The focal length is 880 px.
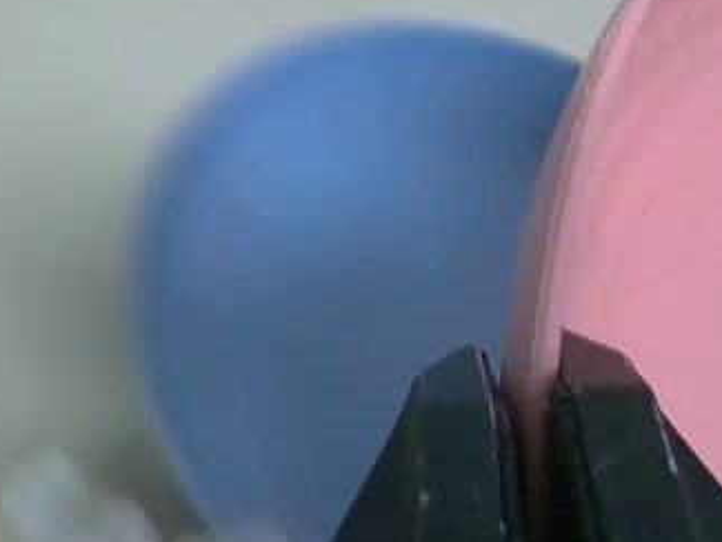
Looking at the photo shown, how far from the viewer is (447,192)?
25.2 cm

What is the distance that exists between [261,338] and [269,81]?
74mm

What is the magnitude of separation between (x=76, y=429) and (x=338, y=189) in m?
0.093

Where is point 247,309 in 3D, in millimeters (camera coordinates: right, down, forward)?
(-25, 9, 201)

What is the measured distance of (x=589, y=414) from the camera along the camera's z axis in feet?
0.237

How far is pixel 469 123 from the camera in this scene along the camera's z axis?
0.268m

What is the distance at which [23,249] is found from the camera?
0.208 metres

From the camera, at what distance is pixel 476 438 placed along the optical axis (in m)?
0.071

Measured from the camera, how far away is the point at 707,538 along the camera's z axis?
0.203ft

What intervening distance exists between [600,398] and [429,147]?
0.190 meters

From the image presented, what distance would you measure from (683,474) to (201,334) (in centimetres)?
13.7

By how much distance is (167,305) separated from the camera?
0.189m

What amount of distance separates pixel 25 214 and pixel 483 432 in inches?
6.71

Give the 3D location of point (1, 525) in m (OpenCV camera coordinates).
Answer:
(-0.069, 0.049, 0.170)

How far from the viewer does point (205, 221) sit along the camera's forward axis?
207 mm

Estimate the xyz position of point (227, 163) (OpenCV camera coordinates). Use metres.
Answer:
(-0.032, -0.026, 0.219)

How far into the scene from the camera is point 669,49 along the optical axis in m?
0.134
